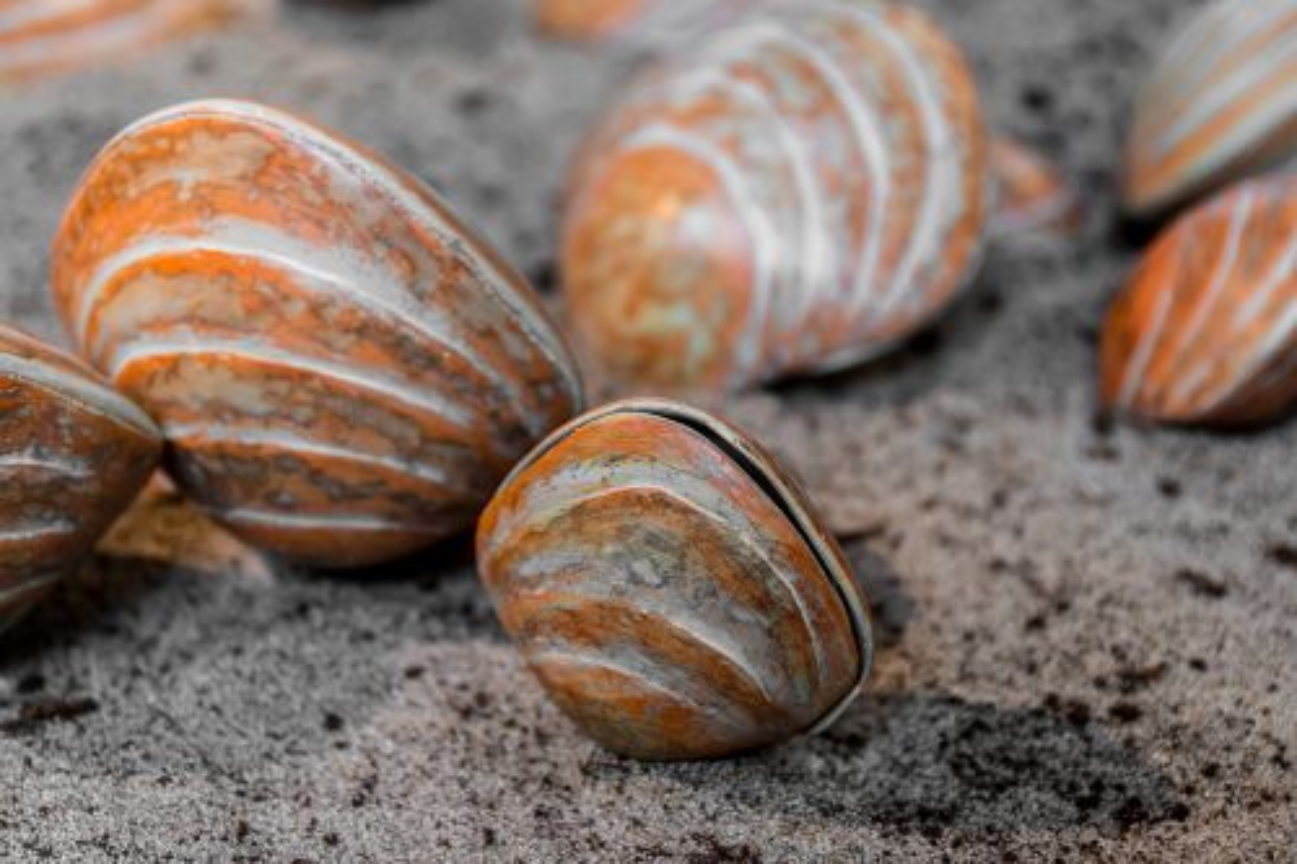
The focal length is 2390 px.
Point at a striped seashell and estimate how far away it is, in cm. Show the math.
Pixel: (307, 330)
Edge pixels: (89, 169), (499, 476)
Apparent size = sqrt((499 - 89)^2 + (476 - 169)^2) = 512 px
True size ≈ 4.8 cm
Distance from the camera = focal length * true size / apparent size = 2390 * 4.8 / 512 = 22.4 cm
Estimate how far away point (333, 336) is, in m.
0.222
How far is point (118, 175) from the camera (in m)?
0.227
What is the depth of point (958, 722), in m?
0.223
